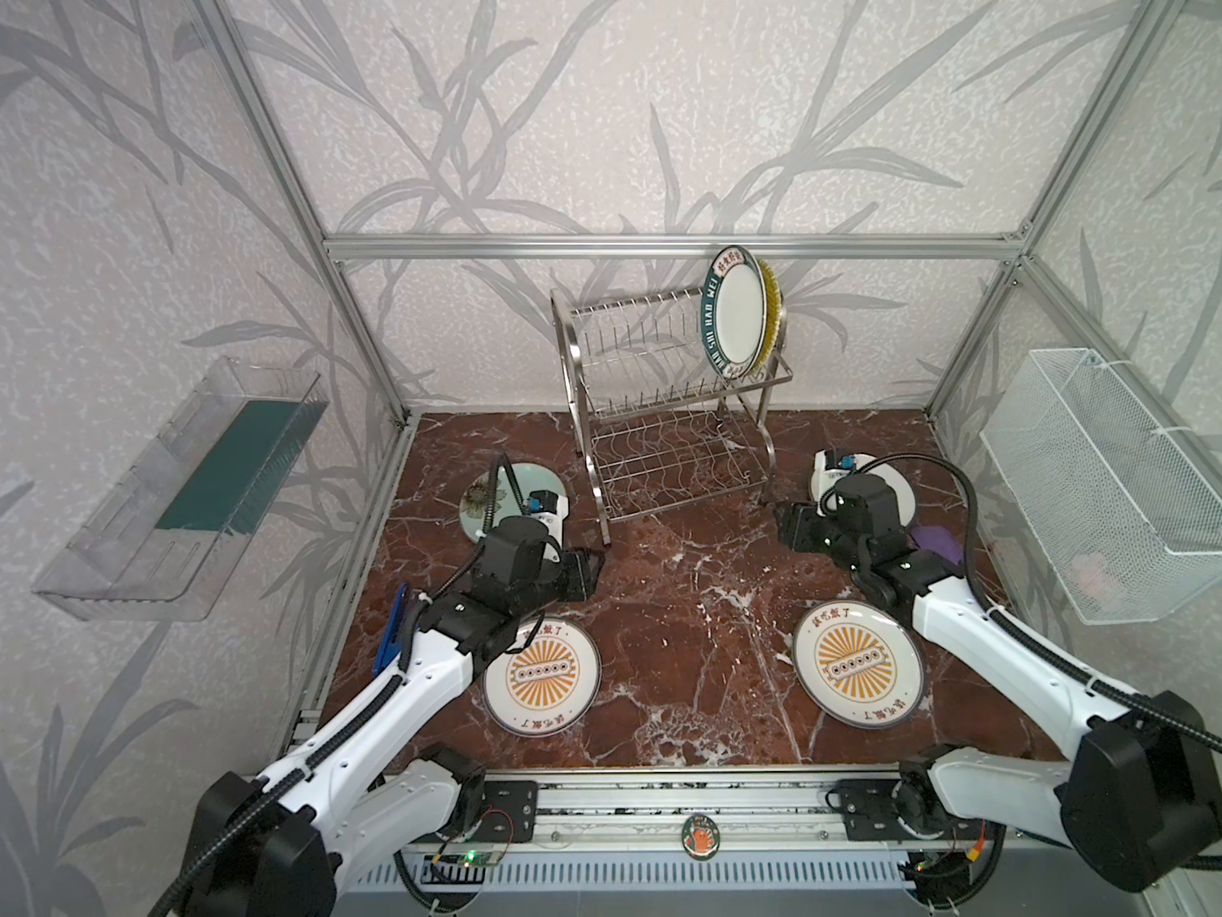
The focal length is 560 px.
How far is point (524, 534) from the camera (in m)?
0.616
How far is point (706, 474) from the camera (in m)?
1.135
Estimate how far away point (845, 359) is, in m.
1.198
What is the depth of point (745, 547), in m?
1.021
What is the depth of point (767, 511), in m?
1.080
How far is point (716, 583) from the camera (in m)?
0.974
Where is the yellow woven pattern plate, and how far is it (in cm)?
(777, 323), 80.8 cm
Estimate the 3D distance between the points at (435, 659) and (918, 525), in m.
0.880
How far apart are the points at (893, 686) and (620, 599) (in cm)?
44.5
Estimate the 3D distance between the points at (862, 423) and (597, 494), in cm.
63.9
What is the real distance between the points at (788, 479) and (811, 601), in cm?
26.2
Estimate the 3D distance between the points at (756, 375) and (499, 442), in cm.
57.8
